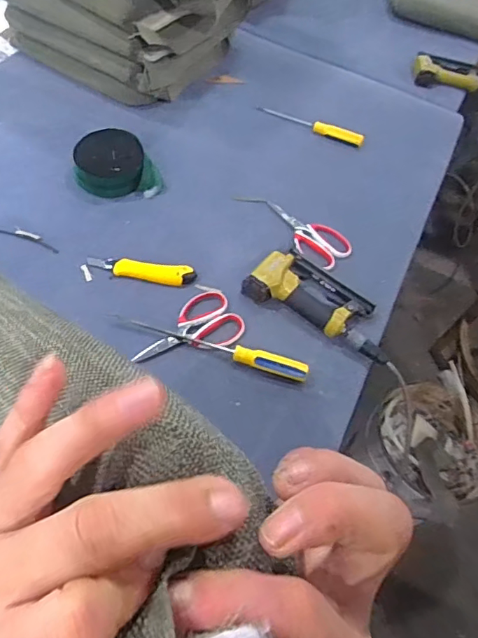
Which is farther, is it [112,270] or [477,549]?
[477,549]

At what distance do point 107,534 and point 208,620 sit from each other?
41mm

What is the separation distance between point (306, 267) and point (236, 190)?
0.698 ft

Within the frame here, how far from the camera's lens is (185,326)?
0.794 m

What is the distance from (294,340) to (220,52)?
0.792 m

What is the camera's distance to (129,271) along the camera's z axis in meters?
0.829

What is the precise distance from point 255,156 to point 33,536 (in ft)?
3.218

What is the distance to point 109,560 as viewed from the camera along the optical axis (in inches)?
6.18

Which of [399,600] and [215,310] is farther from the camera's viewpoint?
[399,600]

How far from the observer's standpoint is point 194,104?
111.5 cm

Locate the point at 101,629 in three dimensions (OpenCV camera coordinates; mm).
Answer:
(-39, 86, 149)

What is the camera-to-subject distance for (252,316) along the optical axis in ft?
2.739

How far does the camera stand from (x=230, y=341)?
0.793 meters

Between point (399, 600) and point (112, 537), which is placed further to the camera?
point (399, 600)

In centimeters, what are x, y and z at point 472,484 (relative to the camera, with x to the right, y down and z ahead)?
(52.5, 36.9, 123.2)

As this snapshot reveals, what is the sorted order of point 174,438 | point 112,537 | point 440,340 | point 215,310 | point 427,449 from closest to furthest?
point 112,537, point 174,438, point 215,310, point 427,449, point 440,340

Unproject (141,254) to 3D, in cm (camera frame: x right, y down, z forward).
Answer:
(-17.2, -11.5, 86.7)

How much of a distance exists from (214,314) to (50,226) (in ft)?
1.098

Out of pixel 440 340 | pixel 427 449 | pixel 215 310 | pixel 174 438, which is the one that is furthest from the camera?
pixel 440 340

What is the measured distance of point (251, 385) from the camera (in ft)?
2.520

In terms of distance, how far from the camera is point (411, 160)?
1091mm

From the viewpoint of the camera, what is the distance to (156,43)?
90.3cm

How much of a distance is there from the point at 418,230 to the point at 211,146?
1.504 ft
